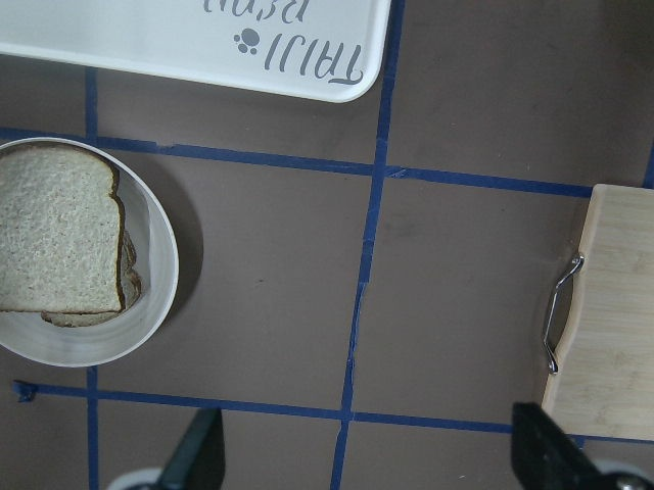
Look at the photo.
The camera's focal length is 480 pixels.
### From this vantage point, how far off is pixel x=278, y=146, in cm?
40.4 cm

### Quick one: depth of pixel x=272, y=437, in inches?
18.5 in

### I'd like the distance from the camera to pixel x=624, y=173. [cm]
41.2 cm

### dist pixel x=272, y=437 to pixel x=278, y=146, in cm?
28.2 cm

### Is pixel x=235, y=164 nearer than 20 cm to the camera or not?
no

